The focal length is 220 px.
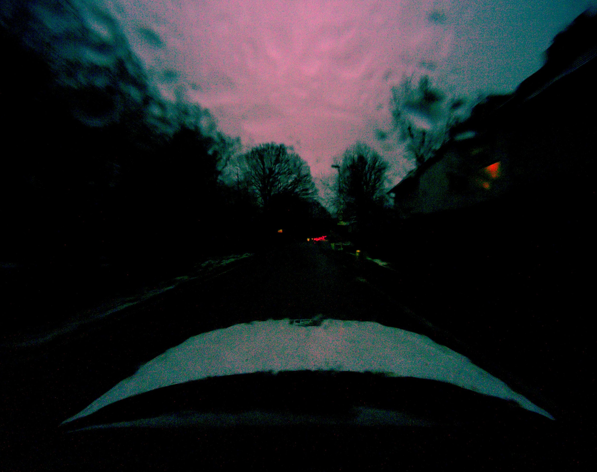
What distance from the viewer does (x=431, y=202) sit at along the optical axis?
13.3 metres

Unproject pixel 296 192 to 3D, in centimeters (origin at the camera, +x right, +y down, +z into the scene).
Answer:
(-101, -691, 3713)

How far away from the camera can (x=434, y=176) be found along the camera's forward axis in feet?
43.9

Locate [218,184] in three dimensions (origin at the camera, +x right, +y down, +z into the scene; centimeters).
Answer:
(-604, -357, 1607)

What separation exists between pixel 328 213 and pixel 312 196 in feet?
74.8

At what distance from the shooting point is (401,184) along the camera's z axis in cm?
1484

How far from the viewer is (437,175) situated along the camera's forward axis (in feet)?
43.9

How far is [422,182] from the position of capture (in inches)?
526

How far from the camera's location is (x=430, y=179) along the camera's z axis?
13.4m

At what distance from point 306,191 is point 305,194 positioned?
0.53 m

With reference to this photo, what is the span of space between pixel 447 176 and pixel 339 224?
895 cm

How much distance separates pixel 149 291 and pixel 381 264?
9.08 metres

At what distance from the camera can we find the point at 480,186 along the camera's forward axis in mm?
12765

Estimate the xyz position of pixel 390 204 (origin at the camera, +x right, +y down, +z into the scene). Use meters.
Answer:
(9.55, -3.23, 24.42)

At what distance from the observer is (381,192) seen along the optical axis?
77.3ft

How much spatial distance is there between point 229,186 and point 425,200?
54.6 feet

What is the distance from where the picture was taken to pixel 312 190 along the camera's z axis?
134 feet
